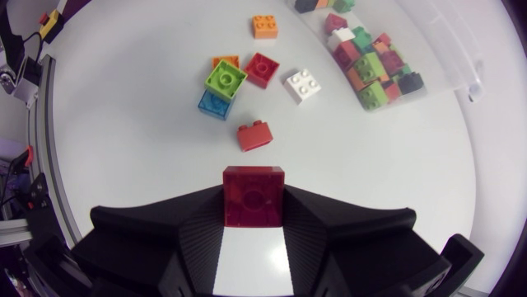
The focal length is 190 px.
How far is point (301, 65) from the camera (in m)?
0.23
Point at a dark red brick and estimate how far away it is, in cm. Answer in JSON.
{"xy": [254, 195], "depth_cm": 9.3}
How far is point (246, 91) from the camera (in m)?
0.22
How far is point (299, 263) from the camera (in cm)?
6.2
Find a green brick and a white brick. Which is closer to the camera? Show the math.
Green brick: at (226, 79), depth ≈ 18.8 cm
White brick: at (302, 85), depth ≈ 20.9 cm
Comparison: 18.8 < 20.9
Closer to the camera: green brick
